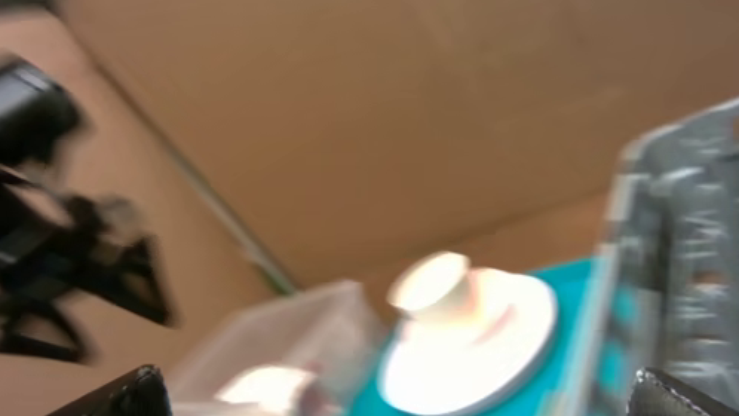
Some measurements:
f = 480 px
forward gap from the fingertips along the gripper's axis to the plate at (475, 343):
26.4cm
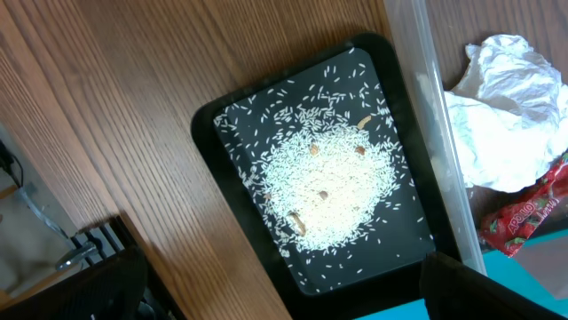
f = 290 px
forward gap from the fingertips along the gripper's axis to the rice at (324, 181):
19.5cm
